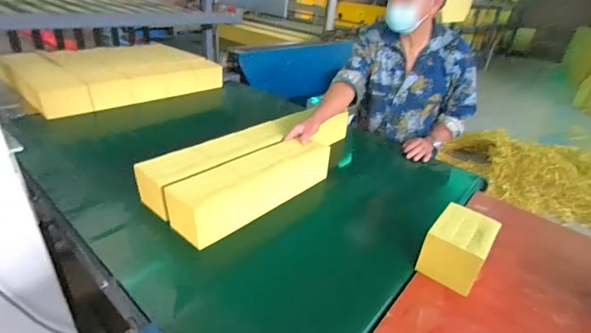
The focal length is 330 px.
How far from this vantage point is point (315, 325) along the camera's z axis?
830 mm

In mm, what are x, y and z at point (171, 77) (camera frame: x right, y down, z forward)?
(-561, -400, 1505)

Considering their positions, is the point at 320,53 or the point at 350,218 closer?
the point at 350,218

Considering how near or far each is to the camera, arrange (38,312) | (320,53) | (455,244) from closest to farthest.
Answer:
(455,244), (38,312), (320,53)

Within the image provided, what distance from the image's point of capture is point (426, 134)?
130.7cm

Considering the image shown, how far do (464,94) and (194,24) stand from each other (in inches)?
55.16

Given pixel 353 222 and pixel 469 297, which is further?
pixel 353 222

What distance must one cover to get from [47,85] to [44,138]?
21.8 cm

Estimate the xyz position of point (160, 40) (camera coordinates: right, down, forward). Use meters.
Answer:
(-0.774, -0.722, 1.910)

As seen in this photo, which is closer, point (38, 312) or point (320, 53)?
point (38, 312)

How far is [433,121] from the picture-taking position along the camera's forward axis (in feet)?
4.40

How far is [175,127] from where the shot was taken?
187.2 centimetres

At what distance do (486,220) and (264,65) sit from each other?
5.266 feet

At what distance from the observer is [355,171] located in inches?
57.38

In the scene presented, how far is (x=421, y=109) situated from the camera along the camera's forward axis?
1267 mm

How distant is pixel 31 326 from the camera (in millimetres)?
841

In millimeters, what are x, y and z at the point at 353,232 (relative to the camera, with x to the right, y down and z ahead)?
(261, 295, 1490)

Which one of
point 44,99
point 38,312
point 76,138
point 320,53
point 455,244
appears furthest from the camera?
point 320,53

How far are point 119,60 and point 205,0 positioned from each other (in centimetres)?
54.0

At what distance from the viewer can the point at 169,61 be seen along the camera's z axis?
1.66 m

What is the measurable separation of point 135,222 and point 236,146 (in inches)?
12.82

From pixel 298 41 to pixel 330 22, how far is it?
0.30m

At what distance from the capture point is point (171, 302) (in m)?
0.62
